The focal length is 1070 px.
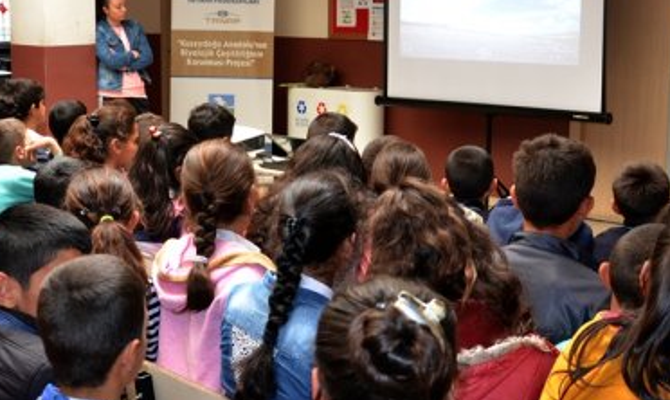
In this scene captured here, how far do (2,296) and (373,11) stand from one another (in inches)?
259

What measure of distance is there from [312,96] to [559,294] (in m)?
6.00

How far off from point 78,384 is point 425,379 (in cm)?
62

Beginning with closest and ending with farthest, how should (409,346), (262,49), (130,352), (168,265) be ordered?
1. (409,346)
2. (130,352)
3. (168,265)
4. (262,49)

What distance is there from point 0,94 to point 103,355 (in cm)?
409

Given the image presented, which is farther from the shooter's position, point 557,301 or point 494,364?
point 557,301

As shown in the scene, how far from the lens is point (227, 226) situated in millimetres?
2775

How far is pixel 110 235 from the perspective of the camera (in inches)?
98.1

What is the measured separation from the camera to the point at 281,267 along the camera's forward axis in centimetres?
222

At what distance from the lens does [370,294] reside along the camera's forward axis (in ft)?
4.91

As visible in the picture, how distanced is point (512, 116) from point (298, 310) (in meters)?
5.51

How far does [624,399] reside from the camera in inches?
64.5

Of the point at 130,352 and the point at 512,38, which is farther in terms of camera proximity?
the point at 512,38

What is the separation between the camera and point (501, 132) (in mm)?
7725

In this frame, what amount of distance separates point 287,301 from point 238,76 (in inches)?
259

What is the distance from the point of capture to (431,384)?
1404 mm

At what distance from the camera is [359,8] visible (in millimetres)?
8565

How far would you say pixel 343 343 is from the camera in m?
1.43

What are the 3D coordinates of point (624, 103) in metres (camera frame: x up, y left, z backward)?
(0.64, -1.92, -7.21)

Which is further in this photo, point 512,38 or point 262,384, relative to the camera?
point 512,38

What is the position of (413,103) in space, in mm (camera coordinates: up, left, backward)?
(697, -565, -7812)

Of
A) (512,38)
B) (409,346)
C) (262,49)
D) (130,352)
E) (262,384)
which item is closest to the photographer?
(409,346)

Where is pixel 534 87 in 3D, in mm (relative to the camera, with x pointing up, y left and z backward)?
(741, -1311, -7151)
